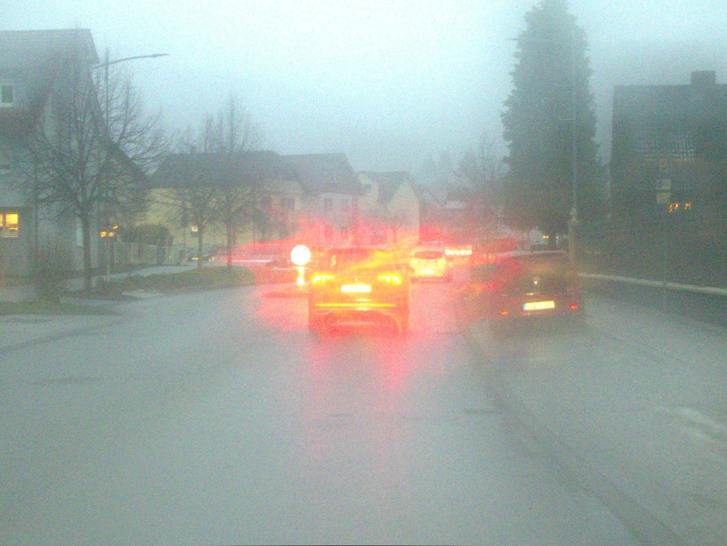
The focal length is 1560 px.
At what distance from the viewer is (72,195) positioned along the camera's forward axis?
48877mm

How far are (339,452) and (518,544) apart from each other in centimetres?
386

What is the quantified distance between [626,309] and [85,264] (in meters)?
15.8

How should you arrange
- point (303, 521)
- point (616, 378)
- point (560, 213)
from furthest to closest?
point (560, 213) > point (616, 378) > point (303, 521)

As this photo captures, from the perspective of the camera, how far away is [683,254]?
33.3m

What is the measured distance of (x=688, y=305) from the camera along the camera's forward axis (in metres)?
31.8

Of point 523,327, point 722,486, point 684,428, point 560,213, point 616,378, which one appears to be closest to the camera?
point 722,486

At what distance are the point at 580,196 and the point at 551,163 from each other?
14.2 ft

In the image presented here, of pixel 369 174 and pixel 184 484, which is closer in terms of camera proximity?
pixel 184 484

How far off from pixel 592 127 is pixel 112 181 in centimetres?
2002

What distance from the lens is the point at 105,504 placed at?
9.33 m

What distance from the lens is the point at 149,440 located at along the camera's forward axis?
12.6m

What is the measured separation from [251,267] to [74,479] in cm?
3808

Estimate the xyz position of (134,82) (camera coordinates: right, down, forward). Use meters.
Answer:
(-7.29, -6.01, 49.35)

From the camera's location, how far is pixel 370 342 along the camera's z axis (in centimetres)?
2747

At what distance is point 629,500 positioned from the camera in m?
9.66

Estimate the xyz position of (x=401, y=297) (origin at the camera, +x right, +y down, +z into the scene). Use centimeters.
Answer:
(67, 43, 2750)

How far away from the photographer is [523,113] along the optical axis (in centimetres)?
6036

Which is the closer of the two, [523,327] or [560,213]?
[523,327]

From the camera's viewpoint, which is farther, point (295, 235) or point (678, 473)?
point (295, 235)

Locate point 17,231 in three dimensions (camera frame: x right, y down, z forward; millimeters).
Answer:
(-14599, -1743, 65369)

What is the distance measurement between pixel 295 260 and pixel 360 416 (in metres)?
34.0

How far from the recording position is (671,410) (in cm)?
1497
